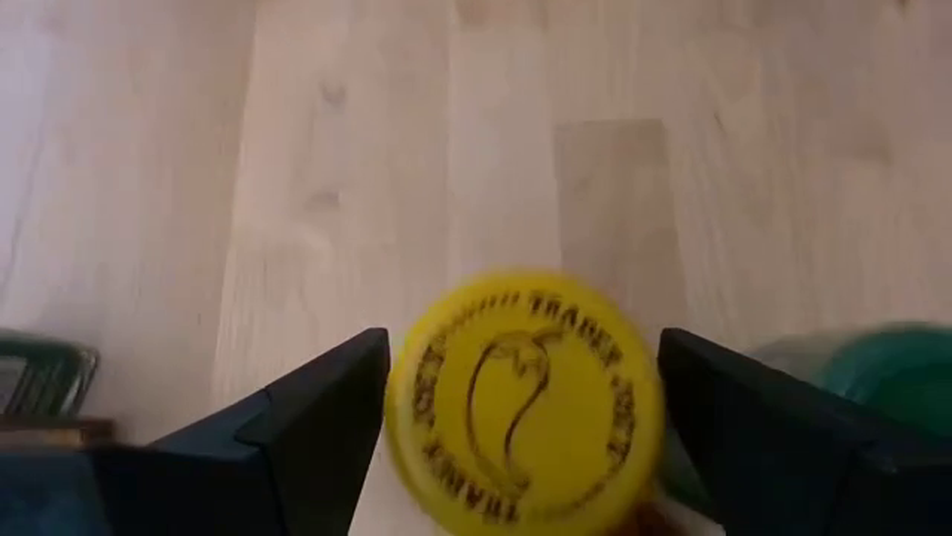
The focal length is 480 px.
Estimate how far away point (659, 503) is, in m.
0.170
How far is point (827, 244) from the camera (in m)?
0.192
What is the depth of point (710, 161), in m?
0.203
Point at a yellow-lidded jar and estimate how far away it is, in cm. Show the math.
Location: (519, 401)
Opposite edges: (386, 402), (662, 402)
Apparent size = 662 - 386 = 276 px
Physical size ~ 4.7 cm
Depth = focal length * physical size / apparent size = 480 * 4.7 / 276 = 8.2 cm
